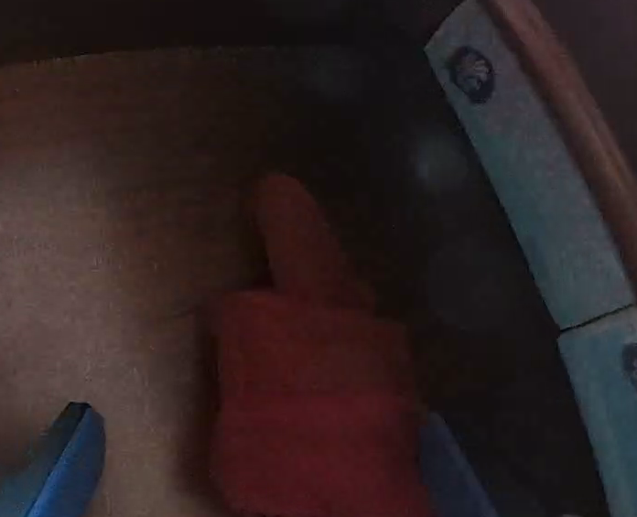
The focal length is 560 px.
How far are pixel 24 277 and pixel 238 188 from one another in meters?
0.058

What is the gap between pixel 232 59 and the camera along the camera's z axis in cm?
15.5

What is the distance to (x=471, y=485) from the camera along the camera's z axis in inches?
3.53

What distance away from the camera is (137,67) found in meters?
0.139

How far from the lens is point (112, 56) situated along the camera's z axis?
0.136 meters

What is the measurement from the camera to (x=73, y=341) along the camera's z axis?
0.111 meters

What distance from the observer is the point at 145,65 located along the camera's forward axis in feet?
0.460

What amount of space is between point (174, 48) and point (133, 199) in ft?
0.160

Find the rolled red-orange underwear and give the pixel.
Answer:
(308, 414)

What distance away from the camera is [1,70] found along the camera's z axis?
12.0 cm

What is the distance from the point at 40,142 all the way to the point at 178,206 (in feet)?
0.123

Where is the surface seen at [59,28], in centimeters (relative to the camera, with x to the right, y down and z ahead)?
(-6.1, -5.6, 11.8)

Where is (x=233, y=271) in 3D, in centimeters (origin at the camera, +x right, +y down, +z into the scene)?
(-2.0, 0.3, 13.4)

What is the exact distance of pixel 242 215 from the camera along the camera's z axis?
5.49 inches

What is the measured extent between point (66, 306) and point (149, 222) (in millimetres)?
28
